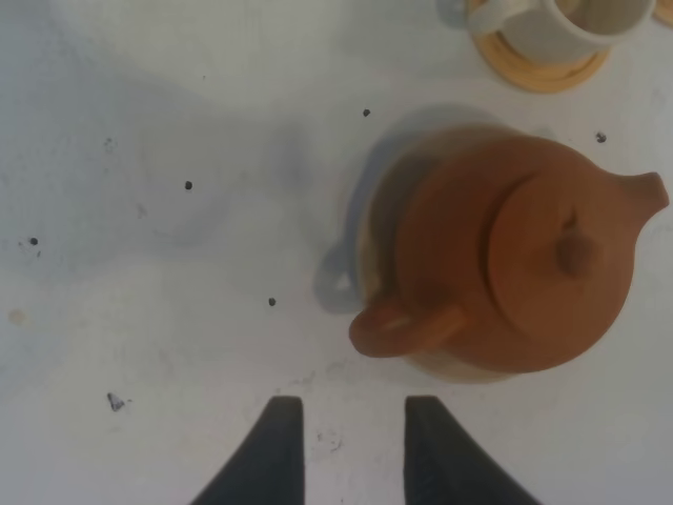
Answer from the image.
For someone standing opposite the camera and facing it, is the handle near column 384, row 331 to their left or right of the lid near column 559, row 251?
[A] right
[B] left
Answer:
A
For a viewer looking at a mirror reflection of this photo, which item sits on the right-hand side, the handle or the brown teapot?
[A] the handle
[B] the brown teapot
Answer:
A
Suppose the lid gets nudged to the left in the picture; would it end up more centred?
[A] no
[B] yes
Answer:
B
Hooking the brown teapot and towing it rightward across the picture would take it which way, away from the centre or toward the centre?
[A] away from the centre
[B] toward the centre
Answer:
A
